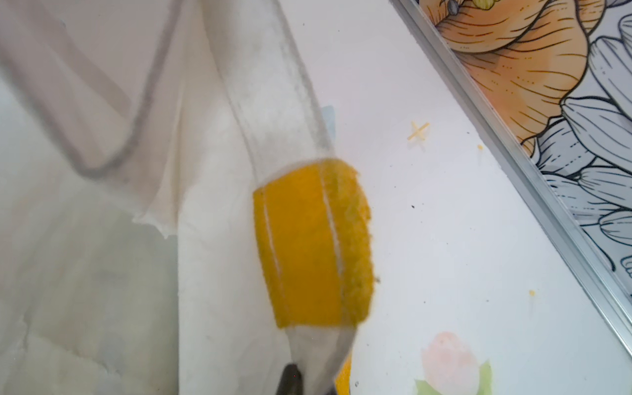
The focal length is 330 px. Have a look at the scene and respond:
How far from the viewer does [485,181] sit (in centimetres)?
29.2

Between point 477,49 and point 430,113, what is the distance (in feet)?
0.335

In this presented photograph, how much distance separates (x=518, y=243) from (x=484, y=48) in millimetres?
183

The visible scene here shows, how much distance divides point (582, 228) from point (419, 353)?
0.213 metres

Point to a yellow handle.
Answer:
(312,246)

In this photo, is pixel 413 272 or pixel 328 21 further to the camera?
pixel 328 21

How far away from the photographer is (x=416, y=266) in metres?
0.274

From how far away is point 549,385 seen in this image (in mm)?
259

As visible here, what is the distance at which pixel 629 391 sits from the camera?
261 mm

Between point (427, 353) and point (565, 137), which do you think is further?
point (565, 137)

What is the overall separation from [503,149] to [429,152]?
108mm

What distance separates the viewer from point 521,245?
28.1 centimetres

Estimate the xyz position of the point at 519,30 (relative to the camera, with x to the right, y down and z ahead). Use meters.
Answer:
(0.177, -0.136, 0.294)

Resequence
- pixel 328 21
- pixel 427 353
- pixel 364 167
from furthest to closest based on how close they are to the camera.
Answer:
pixel 328 21 → pixel 364 167 → pixel 427 353

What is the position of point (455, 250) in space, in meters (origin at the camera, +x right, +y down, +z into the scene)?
(0.114, 0.040, 0.278)

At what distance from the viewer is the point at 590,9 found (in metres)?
0.240

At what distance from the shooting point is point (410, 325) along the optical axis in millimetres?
263

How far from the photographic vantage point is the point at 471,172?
0.963ft
